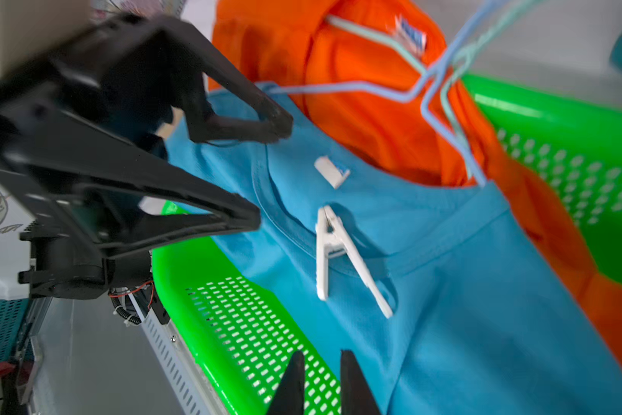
[INFO] camera-to-white clothespin at 322,265 distance: 16.3 centimeters
